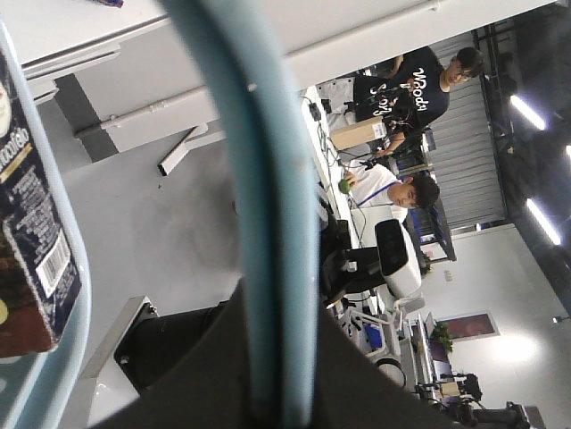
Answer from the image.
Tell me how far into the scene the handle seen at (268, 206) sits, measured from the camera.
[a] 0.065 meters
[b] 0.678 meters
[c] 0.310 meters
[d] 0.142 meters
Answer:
a
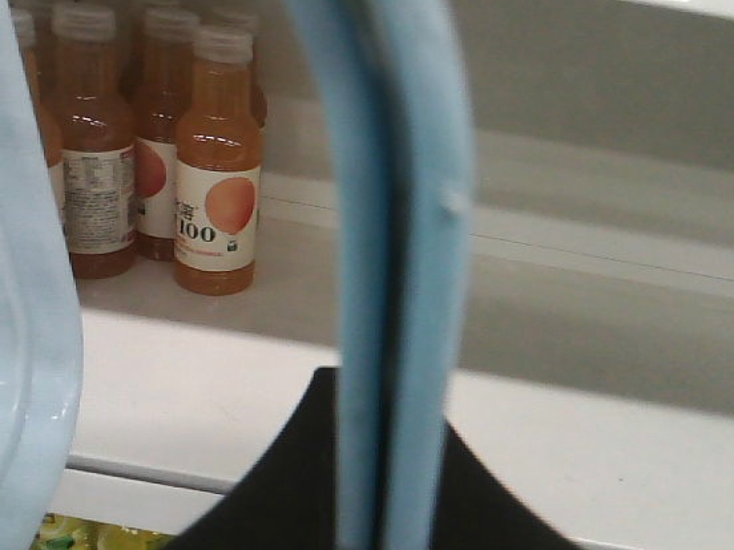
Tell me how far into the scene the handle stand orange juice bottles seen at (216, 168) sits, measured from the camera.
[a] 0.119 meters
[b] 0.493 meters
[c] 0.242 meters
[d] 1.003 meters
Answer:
b
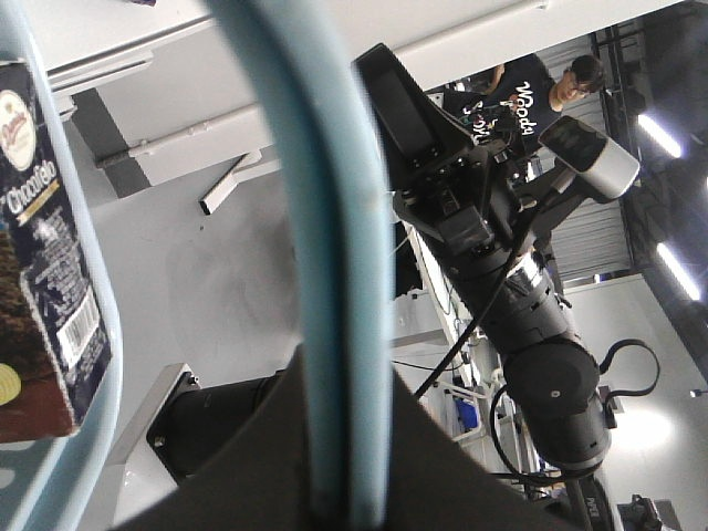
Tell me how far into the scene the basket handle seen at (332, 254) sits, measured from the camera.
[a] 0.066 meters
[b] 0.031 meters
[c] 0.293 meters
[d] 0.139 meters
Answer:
a
